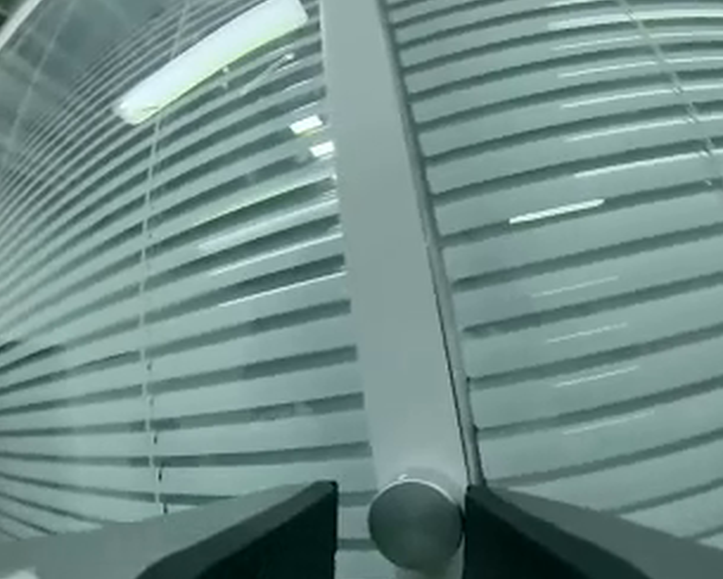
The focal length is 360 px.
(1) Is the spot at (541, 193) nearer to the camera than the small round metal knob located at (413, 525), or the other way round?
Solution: The small round metal knob located at (413, 525).
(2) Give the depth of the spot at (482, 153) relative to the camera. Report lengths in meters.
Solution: 0.161 m.
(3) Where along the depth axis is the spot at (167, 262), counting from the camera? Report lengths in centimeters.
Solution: 22.9 cm.
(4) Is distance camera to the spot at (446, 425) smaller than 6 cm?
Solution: No.
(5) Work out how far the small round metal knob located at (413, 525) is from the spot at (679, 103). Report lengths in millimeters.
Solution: 224 mm.
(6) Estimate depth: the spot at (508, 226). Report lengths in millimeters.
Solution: 149 mm.
